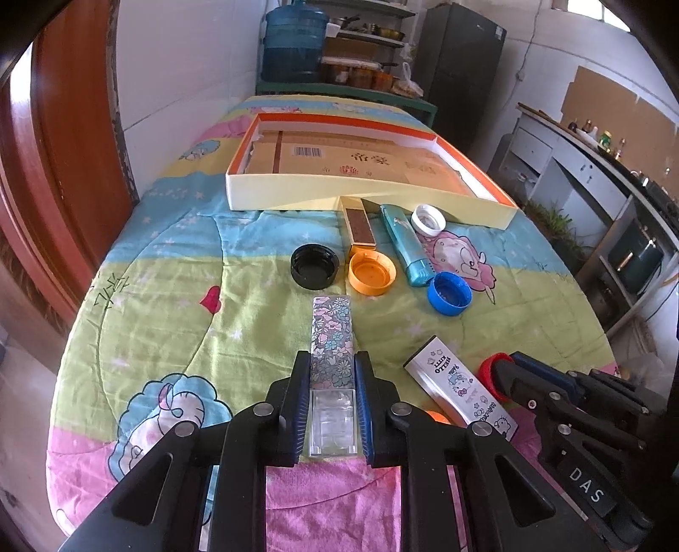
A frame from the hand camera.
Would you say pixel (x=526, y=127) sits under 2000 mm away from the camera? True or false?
True

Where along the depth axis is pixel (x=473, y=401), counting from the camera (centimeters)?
11.6 cm

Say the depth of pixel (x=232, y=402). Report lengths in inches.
4.4 in

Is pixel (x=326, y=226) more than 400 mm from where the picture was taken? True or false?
False

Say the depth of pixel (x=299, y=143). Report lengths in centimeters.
29.1 cm

